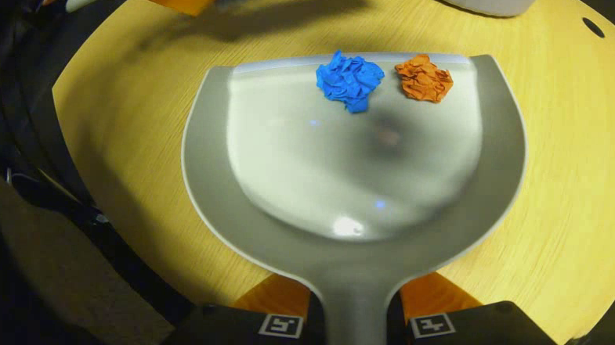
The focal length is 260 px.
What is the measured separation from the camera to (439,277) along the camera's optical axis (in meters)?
0.099

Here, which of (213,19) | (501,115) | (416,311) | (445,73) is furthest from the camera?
(213,19)

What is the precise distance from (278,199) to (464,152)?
126 millimetres

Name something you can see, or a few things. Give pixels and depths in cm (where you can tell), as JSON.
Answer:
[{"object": "blue wad", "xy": [349, 80], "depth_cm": 15.7}, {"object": "desktop", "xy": [580, 170]}, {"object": "dustpan", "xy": [353, 186], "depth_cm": 15.6}]

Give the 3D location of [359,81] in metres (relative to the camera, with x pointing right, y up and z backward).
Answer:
(0.033, 0.069, -0.156)

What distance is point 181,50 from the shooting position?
10.09 inches

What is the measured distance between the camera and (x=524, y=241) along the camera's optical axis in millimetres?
129

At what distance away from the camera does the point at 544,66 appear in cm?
14.7

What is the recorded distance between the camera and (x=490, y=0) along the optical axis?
14.5 cm

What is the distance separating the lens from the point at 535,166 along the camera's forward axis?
138 mm

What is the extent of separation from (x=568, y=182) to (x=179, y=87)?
1.302 feet

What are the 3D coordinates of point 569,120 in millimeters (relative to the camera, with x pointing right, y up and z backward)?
(241, 47, -131)

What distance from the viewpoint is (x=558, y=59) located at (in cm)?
14.1

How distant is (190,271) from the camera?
190 millimetres

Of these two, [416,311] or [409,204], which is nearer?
[416,311]

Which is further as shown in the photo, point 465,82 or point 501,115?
point 465,82

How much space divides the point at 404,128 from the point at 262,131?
0.327 ft

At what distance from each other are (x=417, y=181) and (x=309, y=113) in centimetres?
9.1
